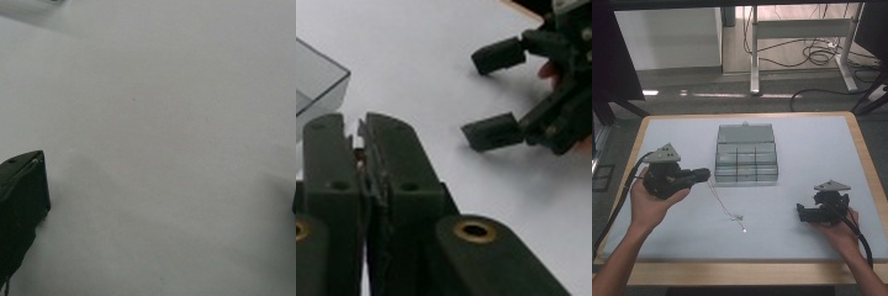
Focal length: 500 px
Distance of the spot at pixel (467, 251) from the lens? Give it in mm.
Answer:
75
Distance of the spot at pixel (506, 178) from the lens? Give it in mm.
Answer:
389
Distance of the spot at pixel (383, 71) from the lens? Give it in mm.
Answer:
420
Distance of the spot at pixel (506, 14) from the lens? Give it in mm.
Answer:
538
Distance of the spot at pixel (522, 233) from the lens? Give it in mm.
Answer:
360
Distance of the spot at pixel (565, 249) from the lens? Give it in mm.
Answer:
364
